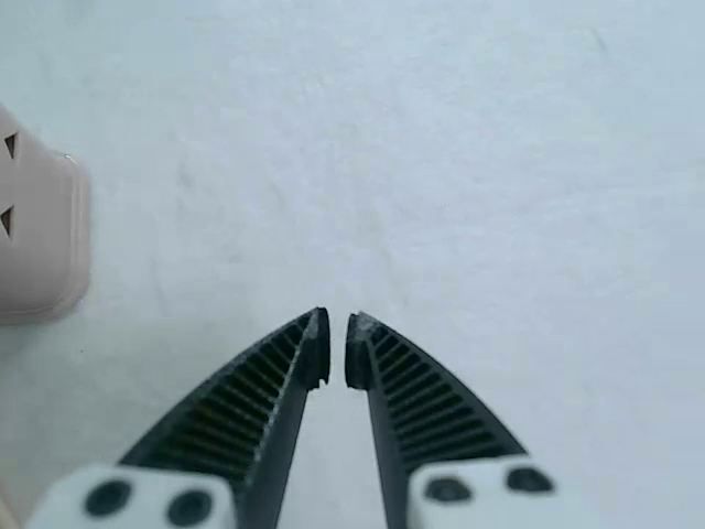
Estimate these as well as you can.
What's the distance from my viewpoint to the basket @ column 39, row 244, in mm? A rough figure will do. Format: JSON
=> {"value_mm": 174}
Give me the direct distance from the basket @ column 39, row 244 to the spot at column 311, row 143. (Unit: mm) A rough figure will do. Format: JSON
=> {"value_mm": 110}
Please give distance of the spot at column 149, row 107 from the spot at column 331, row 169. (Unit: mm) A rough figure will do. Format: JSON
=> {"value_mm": 85}
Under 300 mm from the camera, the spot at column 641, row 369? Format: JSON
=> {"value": true}
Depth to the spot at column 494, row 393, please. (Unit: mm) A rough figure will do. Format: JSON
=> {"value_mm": 190}
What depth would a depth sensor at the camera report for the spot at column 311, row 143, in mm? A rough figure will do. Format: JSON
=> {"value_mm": 217}
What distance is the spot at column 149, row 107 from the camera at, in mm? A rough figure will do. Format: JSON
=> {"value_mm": 221}
